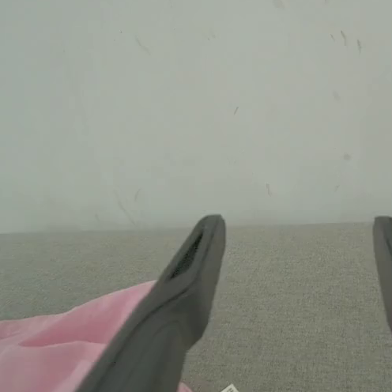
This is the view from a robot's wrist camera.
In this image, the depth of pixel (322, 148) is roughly 534 mm.
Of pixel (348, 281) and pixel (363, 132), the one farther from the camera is pixel (363, 132).
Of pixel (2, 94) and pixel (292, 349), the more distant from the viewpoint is pixel (2, 94).
